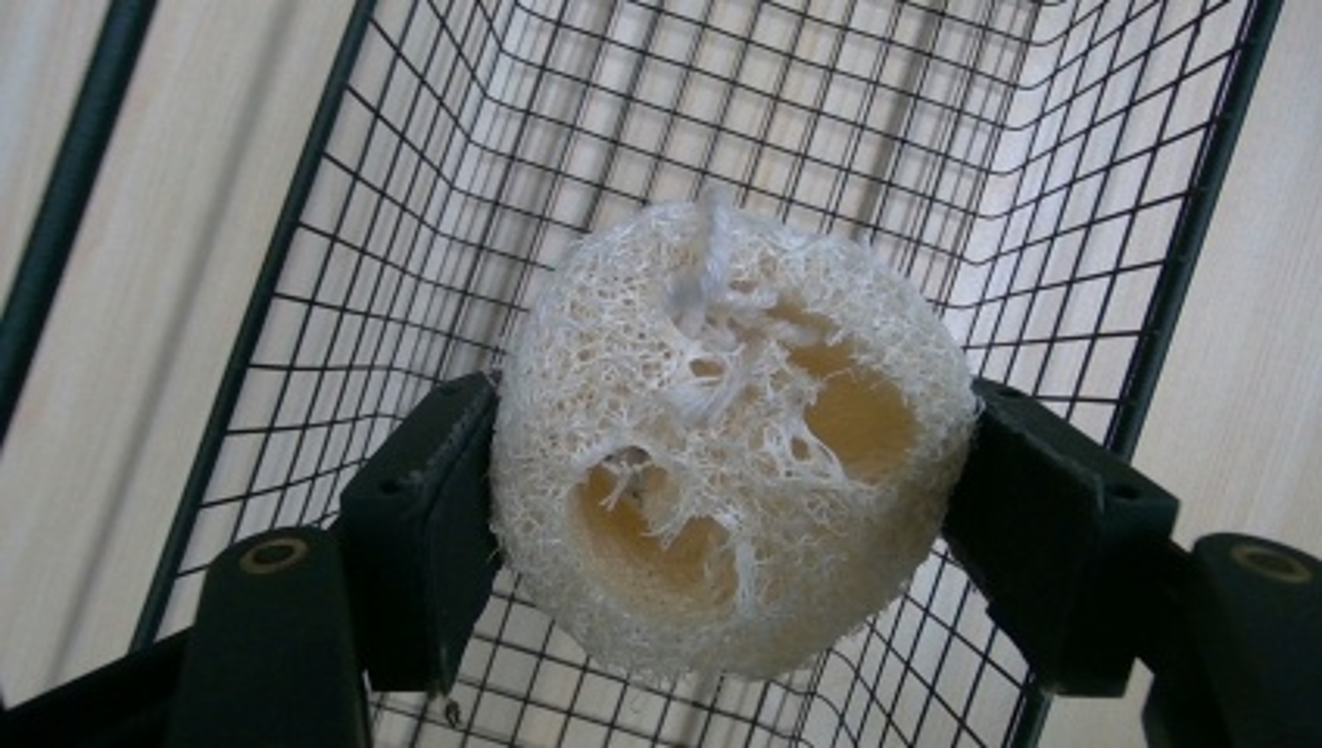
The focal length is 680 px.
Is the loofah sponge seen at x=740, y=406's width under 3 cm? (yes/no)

no

